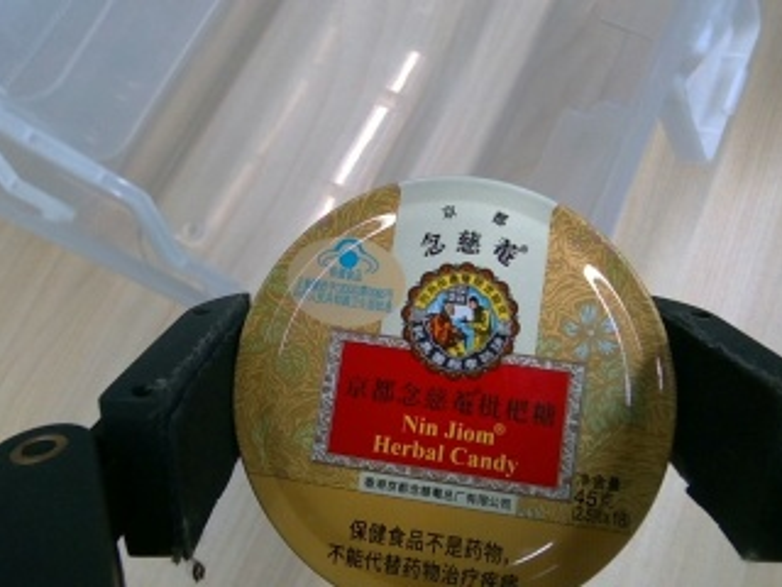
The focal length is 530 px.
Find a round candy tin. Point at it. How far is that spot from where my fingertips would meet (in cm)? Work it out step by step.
Where the fingertips would meet: pixel (444, 324), depth ≈ 11.2 cm
Round candy tin: pixel (455, 402), depth ≈ 7.7 cm
Ahead = object depth − fingertip depth = 7.7 − 11.2 = -3.5 cm
Right of the fingertips ≈ -0.2 cm
Down from the fingertips ≈ 0.9 cm
Total distance = √(ahead² + right² + down²) = √((-3.5)² + (-0.2)² + 0.9²) = 3.6 cm
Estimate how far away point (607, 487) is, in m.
0.076
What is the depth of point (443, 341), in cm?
7.8
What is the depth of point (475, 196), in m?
0.080
